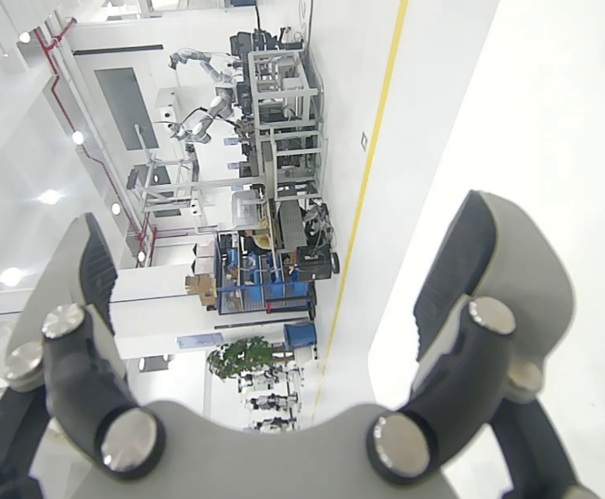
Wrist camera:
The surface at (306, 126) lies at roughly 13.3 feet from the camera.
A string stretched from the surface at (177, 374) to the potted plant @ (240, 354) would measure 6.8 feet.
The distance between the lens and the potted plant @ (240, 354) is 19.9 feet.
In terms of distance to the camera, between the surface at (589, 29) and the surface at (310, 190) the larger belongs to the surface at (310, 190).
